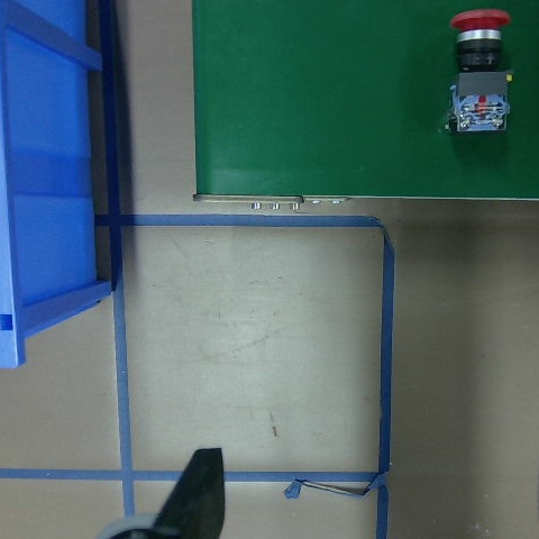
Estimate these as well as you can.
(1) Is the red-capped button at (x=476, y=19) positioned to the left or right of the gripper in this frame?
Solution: right
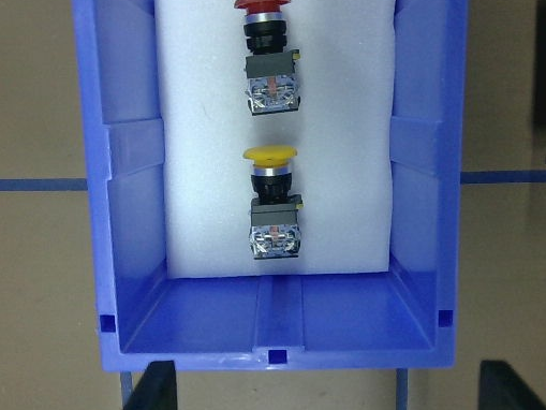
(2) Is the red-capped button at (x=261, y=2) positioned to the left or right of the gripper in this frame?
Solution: left
